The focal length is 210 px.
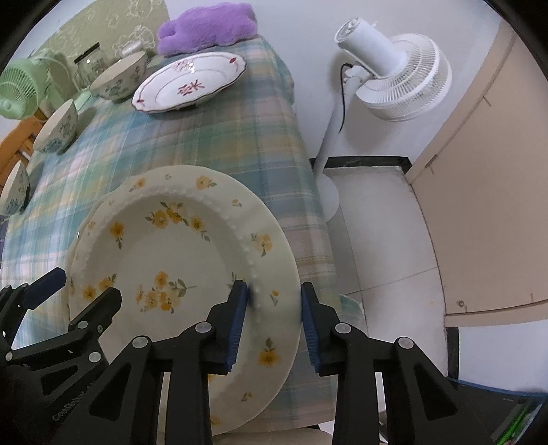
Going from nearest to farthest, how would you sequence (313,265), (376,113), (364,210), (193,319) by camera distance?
1. (193,319)
2. (313,265)
3. (376,113)
4. (364,210)

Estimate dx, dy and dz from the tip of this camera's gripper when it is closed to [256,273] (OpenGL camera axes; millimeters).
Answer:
(-10, 15, 15)

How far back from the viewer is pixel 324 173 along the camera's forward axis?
103.2cm

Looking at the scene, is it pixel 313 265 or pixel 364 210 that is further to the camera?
pixel 364 210

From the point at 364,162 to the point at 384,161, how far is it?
12.3 cm

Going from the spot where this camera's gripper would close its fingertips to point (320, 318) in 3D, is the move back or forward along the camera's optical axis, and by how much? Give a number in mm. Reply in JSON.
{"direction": "back", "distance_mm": 43}

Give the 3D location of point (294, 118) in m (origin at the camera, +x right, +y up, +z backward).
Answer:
(0.028, 0.144, -0.232)

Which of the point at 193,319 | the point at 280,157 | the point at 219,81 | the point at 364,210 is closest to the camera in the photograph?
the point at 193,319

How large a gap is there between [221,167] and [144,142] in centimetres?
12.7

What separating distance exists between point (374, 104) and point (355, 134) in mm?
474

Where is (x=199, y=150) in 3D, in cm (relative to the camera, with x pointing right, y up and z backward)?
(-7.8, 9.1, -20.6)

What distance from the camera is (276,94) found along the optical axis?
0.778 feet

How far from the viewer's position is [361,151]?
3.034ft

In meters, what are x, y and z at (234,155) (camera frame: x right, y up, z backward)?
(-0.038, 0.080, -0.202)

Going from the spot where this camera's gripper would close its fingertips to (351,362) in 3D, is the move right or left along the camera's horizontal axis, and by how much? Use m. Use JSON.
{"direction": "right", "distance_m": 0.026}

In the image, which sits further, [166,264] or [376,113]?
[376,113]

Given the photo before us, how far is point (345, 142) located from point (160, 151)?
2.819 feet

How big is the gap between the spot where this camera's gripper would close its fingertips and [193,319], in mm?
64

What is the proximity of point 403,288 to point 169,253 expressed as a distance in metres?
1.018

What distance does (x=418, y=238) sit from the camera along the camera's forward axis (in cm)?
91.3

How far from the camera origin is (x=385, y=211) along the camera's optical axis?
0.963m

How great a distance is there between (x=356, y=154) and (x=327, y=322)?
104.2cm

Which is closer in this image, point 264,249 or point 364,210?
point 264,249

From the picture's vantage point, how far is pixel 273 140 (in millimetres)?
207

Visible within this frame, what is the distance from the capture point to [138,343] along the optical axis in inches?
2.51

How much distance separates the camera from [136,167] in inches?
7.99

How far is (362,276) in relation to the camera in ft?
2.859
